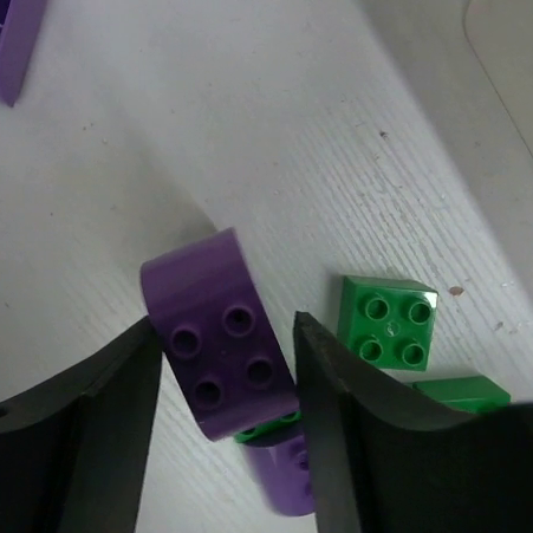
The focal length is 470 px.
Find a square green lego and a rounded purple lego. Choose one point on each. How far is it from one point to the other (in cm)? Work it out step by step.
Square green lego: pixel (388, 323), depth: about 17.3 cm
Rounded purple lego: pixel (216, 344), depth: about 13.1 cm
Gap across the image: about 6.1 cm
Depth gap = 17.3 - 13.1 = 4.2 cm
Total distance = sqrt(gap across the image^2 + depth gap^2) = sqrt(6.1^2 + 4.2^2) = 7.4 cm
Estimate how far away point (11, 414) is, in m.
0.074
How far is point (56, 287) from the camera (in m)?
0.187
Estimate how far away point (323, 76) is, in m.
0.177
